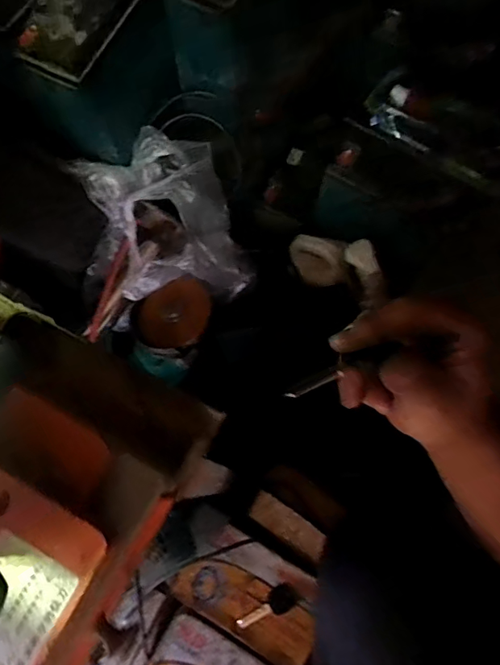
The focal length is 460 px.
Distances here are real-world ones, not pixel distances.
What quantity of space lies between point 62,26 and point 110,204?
167 millimetres

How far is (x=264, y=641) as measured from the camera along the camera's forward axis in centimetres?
50.9

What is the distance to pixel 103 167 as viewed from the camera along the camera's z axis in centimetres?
51.0

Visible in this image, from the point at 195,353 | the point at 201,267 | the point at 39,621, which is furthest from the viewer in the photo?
the point at 195,353

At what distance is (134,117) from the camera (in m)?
0.49

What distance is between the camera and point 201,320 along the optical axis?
1.817 feet

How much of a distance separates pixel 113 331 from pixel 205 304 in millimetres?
121

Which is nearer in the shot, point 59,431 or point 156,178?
point 59,431

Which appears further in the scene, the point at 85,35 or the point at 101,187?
the point at 101,187

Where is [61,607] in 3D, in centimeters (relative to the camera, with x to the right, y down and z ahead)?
(-7.2, 10.5, 17.6)

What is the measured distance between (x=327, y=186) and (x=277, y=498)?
1.243 feet

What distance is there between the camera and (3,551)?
183 mm

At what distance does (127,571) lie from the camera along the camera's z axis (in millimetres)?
237

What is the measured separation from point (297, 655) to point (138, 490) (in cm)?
40.5

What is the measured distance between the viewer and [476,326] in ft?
1.98

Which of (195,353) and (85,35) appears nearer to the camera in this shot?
(85,35)

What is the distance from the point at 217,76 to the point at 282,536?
526mm

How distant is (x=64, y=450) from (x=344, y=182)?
17.17 inches

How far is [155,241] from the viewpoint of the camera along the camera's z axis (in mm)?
549

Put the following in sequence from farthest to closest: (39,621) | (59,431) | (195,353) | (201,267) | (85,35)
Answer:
(195,353) > (201,267) > (85,35) > (59,431) > (39,621)

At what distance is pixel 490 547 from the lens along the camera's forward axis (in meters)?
0.37

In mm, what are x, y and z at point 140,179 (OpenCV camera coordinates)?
(-127, -178, 535)

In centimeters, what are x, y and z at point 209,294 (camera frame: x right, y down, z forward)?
(-4.8, -4.5, 54.6)
